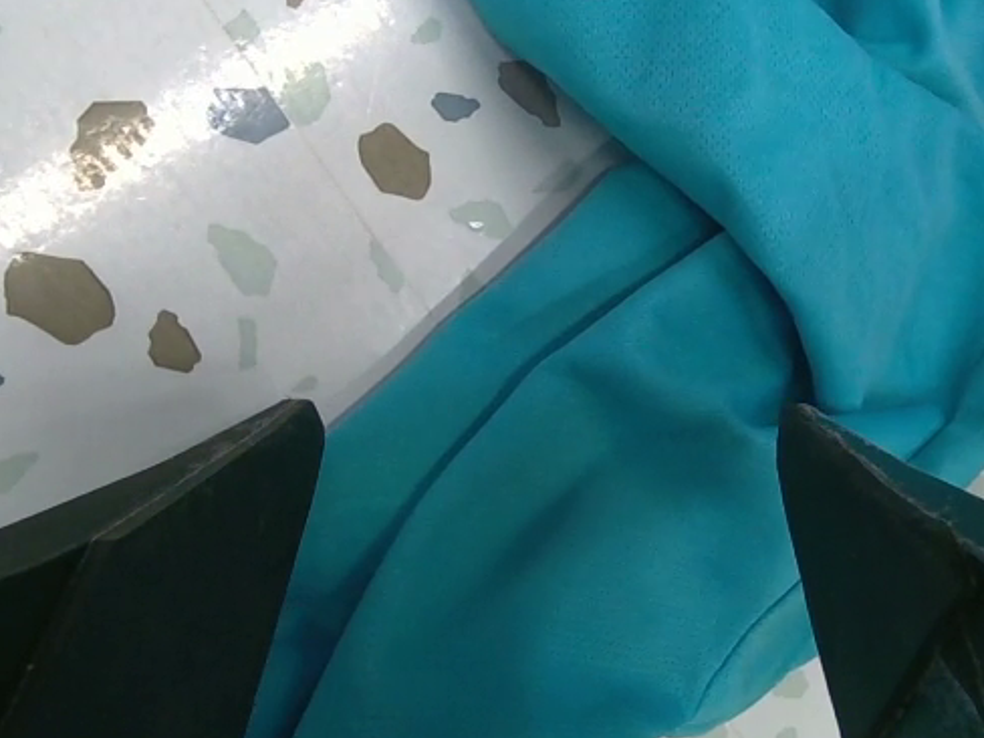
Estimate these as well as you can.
Q: So how far away from us is the teal cloth at x=547, y=571 in this picture? Use centimeters. Reply in plain English.
A: Depth: 16.5 cm.
